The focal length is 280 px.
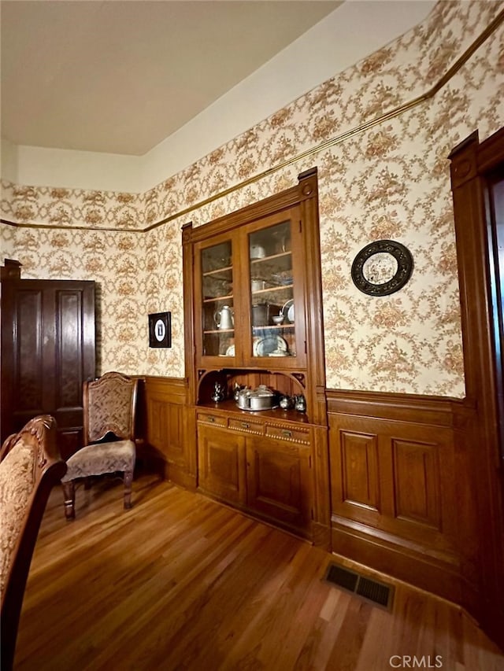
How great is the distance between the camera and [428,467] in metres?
1.54

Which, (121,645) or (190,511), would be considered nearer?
(121,645)

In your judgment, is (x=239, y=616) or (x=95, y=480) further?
(x=95, y=480)

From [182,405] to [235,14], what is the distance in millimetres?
2954

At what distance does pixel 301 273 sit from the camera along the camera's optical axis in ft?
6.46

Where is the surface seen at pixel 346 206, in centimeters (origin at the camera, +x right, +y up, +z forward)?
(59, 81, 179)

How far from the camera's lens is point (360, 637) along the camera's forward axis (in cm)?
129

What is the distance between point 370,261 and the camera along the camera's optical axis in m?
1.70

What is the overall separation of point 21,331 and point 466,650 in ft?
12.7

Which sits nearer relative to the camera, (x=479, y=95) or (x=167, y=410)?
(x=479, y=95)

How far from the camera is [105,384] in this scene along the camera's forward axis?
9.31ft

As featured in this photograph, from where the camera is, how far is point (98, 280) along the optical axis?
3127 mm

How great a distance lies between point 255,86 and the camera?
89.5 inches

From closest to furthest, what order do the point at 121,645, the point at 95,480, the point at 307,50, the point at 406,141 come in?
the point at 121,645, the point at 406,141, the point at 307,50, the point at 95,480

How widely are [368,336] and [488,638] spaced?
1468 mm

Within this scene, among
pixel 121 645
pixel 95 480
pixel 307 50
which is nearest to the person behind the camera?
pixel 121 645

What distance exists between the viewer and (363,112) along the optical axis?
175cm

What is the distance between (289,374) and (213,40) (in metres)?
2.43

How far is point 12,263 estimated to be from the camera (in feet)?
9.45

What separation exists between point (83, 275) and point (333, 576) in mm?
3397

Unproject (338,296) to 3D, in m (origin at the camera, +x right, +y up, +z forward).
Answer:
(0.55, 0.25, 1.82)

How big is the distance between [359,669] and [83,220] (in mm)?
3978

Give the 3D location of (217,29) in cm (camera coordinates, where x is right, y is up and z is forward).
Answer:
(-23, 209, 194)
